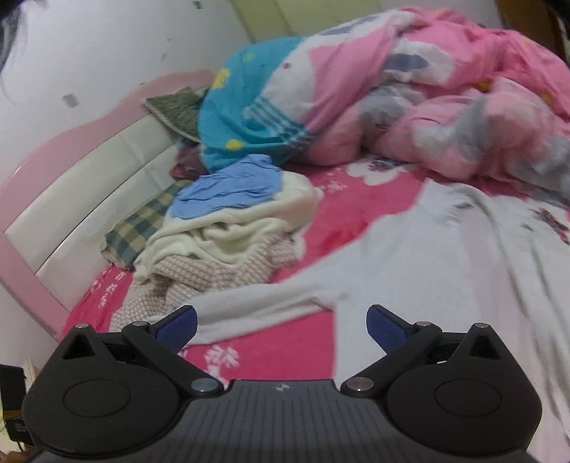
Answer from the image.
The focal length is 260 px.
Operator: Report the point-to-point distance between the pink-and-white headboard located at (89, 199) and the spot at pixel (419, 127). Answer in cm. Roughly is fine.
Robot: 105
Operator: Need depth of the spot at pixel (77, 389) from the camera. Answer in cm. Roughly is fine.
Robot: 4
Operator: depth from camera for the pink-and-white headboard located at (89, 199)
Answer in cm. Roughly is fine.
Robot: 78
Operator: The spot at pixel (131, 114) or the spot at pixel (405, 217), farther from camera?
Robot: spot at pixel (131, 114)
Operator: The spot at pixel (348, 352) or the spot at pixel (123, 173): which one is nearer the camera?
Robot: spot at pixel (348, 352)
